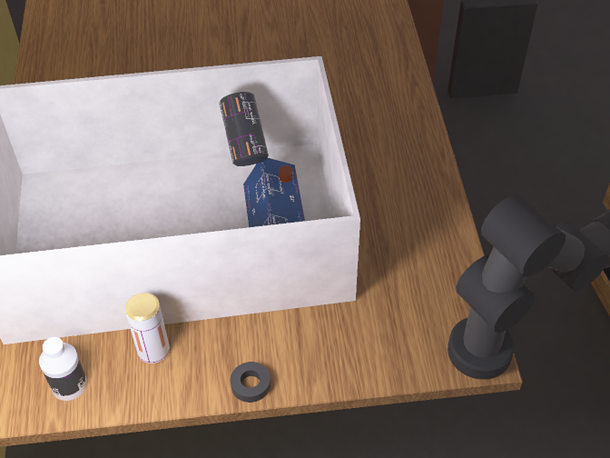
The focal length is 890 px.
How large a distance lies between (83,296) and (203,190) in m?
0.38

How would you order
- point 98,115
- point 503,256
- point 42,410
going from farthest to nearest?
point 98,115
point 42,410
point 503,256

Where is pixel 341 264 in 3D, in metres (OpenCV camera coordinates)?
(0.061, 0.059, 1.471)

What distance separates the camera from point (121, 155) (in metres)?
1.75

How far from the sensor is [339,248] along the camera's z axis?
4.715 feet

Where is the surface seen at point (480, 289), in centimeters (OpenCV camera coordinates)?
(26.4, 9.1, 132.6)

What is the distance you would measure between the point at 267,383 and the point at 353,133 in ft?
2.02

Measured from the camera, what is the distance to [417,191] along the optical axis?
1721mm

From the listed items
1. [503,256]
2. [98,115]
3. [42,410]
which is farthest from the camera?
[98,115]

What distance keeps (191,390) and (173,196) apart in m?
0.42

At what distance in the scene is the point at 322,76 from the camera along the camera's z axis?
1605 mm

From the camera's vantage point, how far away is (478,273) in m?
1.33

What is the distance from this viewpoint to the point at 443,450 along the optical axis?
2286 mm

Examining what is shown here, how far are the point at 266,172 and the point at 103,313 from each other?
1.252ft

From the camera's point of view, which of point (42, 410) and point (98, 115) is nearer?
point (42, 410)

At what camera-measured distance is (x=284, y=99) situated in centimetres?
169.9

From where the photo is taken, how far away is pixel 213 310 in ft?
4.98

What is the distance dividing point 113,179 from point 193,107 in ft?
0.71

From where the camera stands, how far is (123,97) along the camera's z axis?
1643 mm

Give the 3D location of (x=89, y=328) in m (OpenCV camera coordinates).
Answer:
(-0.362, 0.167, 1.508)

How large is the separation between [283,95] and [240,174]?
0.590ft
